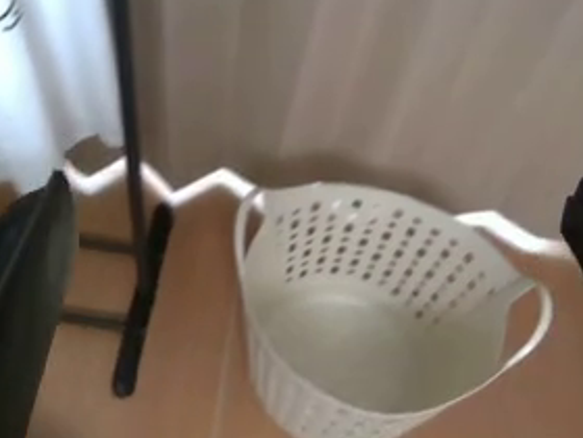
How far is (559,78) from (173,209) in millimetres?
735

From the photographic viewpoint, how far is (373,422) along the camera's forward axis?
0.955 metres

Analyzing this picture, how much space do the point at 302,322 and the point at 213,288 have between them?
0.604 ft

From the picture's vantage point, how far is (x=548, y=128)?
3.644 ft

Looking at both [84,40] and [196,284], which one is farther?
[196,284]

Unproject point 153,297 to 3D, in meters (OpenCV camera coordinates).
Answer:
(-0.250, 0.142, 1.206)

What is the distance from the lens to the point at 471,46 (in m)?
1.001

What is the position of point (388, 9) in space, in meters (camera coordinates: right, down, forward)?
(0.139, -0.298, 0.968)

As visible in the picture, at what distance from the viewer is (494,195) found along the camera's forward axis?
1273 mm

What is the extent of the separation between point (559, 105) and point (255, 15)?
494 millimetres

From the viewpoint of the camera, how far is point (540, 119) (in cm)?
110.0

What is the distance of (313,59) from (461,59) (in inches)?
8.85

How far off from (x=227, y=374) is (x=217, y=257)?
235mm

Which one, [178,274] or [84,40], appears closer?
[84,40]

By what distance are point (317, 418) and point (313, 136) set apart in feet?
1.600

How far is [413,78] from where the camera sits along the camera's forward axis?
106.2 cm

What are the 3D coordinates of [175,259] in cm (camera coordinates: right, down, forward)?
(-21.9, 7.9, 127.4)

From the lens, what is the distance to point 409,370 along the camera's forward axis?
1.166 meters

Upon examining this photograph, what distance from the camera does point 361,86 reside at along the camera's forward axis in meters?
1.091

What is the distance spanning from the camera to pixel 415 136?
3.840 feet
